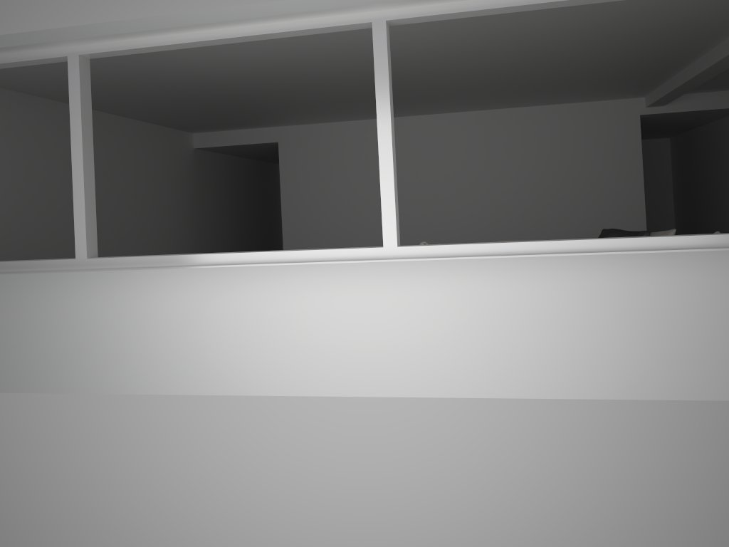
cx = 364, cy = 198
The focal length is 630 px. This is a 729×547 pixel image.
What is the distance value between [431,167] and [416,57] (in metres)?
3.63

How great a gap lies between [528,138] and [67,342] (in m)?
6.59

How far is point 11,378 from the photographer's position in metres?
4.35

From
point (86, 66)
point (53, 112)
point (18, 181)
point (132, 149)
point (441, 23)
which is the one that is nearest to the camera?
point (86, 66)

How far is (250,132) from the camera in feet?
31.9

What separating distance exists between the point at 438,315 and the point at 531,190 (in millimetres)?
5500

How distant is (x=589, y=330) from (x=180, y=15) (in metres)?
3.22

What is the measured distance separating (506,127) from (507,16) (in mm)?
4511

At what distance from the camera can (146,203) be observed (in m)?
8.46

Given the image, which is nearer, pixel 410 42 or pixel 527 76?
pixel 410 42

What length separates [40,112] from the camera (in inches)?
258

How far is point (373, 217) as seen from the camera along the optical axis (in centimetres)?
931

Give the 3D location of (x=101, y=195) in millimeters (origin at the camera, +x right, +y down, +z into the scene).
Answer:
(-3150, -33, 7507)

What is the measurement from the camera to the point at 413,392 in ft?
12.4

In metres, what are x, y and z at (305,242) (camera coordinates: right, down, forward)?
(-0.90, 0.67, 9.52)

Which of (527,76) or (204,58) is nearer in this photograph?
(204,58)

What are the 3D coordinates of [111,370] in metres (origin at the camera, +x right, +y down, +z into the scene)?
(-1.70, 1.15, 4.20)

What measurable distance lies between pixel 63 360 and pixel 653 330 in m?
3.77

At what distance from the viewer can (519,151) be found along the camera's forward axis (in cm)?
890

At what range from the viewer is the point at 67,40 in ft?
12.5

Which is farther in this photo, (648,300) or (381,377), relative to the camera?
(381,377)

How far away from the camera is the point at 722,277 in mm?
3452

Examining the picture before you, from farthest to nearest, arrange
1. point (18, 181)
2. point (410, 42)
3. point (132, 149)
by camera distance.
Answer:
point (132, 149) → point (18, 181) → point (410, 42)
